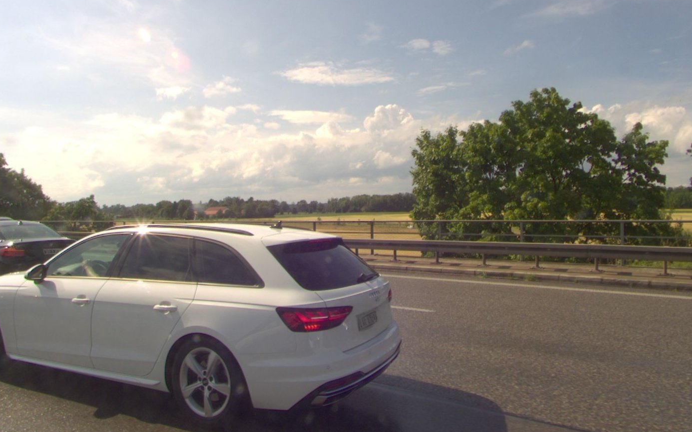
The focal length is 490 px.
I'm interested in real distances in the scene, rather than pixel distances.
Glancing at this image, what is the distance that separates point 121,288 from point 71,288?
1.96ft

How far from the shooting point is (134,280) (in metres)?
3.76

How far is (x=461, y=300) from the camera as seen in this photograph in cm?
882

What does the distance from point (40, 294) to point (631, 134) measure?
73.4 feet

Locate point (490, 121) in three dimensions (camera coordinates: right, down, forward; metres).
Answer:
(6.28, -3.98, 21.89)

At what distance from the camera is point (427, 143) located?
72.1ft

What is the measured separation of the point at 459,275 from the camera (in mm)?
12826

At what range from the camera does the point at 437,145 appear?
21.9 meters

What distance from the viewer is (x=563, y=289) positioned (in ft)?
33.8

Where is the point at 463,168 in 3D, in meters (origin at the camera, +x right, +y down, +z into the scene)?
(4.61, -1.84, 19.80)

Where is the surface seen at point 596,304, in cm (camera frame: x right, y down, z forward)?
(419, 143, 855)

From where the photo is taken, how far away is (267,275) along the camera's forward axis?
3.42 m

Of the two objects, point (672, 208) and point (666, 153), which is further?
point (672, 208)

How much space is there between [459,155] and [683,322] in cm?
1341

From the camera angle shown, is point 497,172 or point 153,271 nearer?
point 153,271

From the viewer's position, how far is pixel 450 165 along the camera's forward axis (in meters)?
21.2

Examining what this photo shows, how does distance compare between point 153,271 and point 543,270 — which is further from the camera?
point 543,270

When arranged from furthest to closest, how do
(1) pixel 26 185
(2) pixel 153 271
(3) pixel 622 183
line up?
1. (1) pixel 26 185
2. (3) pixel 622 183
3. (2) pixel 153 271

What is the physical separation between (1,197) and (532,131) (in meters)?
47.6

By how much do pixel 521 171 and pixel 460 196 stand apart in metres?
2.56

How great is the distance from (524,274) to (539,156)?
7810 millimetres

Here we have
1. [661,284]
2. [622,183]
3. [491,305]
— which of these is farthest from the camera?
[622,183]

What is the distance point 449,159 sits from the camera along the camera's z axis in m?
21.0
